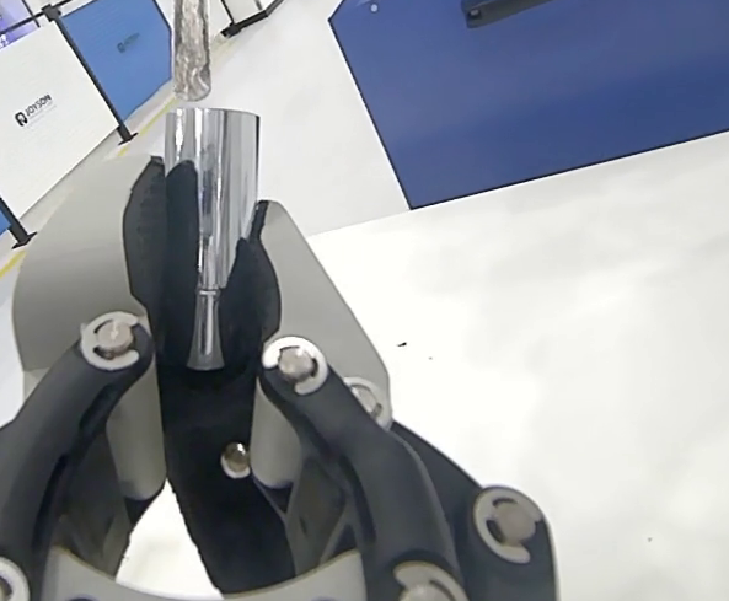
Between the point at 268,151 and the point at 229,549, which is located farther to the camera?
the point at 268,151

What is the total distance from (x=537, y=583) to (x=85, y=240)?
78 millimetres

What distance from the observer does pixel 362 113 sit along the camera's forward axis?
2667 millimetres

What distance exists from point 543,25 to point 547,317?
0.306 metres

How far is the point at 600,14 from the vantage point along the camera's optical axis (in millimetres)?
585

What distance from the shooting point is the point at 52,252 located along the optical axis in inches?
3.39

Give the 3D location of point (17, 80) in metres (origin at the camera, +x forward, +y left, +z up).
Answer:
(3.349, 2.247, 1.435)

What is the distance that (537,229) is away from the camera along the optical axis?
0.567 m

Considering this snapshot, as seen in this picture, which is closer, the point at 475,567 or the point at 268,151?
the point at 475,567

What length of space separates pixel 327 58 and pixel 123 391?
3.928 metres

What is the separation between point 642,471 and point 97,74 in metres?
4.656

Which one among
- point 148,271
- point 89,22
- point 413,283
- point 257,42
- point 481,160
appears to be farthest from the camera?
point 257,42

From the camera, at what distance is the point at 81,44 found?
394.2 centimetres

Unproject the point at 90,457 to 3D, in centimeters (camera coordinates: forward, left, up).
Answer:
(7.3, 3.5, -2.1)

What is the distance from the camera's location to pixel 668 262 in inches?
18.99

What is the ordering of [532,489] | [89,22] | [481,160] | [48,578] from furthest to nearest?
1. [89,22]
2. [481,160]
3. [532,489]
4. [48,578]

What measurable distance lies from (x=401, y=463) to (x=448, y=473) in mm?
12

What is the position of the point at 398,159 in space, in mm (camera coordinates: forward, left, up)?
(723, -42, 169)

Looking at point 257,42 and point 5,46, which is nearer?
point 5,46

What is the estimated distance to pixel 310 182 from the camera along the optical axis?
7.633ft

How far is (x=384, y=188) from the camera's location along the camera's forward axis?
6.798 ft

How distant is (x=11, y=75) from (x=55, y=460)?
4.189m

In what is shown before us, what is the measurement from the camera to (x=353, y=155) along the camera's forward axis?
2374mm
